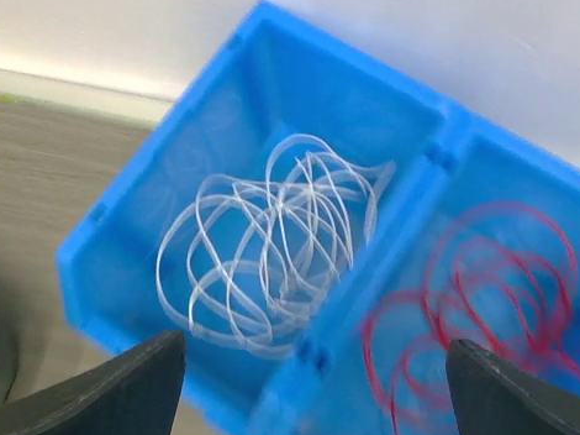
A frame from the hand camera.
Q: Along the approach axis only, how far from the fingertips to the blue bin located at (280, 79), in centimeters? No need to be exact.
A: 25 centimeters
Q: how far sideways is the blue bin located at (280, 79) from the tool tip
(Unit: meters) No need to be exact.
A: 0.03 meters to the left
